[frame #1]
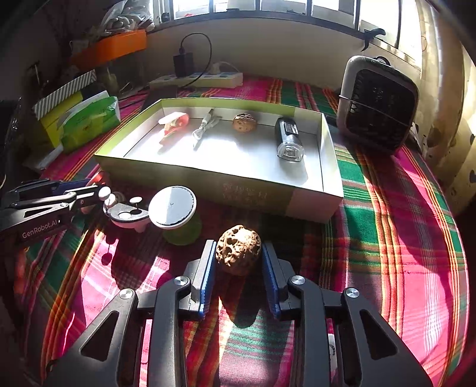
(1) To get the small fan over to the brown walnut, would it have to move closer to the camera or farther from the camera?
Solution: closer
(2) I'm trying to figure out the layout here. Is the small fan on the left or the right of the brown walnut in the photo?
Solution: right
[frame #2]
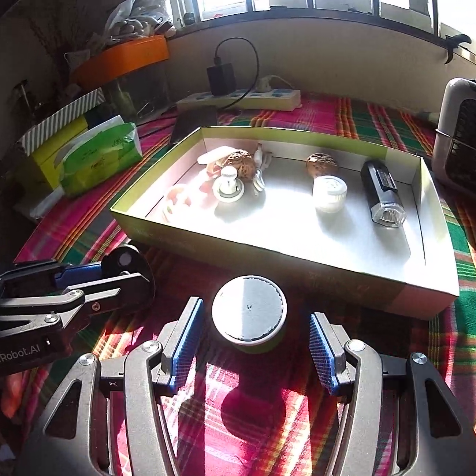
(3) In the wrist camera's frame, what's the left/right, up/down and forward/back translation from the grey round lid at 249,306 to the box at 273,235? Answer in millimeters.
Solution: right: 17mm, up: 35mm, forward: 64mm
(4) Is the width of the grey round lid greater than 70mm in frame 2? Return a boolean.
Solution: false
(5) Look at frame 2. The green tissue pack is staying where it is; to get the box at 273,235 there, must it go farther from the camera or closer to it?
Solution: farther
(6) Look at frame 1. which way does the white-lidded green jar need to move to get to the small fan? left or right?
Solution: right
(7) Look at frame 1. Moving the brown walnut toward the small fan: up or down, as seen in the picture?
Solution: up
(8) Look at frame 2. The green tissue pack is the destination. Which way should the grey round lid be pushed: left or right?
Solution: left
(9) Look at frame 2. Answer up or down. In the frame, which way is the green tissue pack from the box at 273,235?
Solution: up
